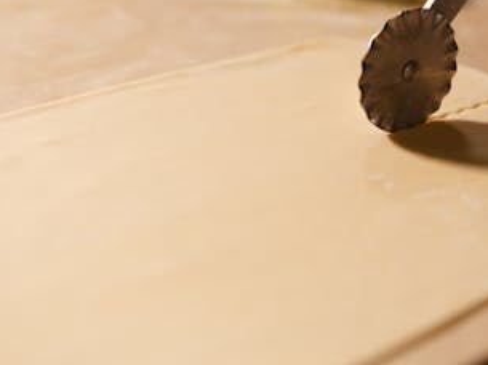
What size is the fluted cutting wheel @ x=408, y=69 along its longest edge? Give it in cm. Roughly is fine. Write numbers in words.
Answer: four centimetres
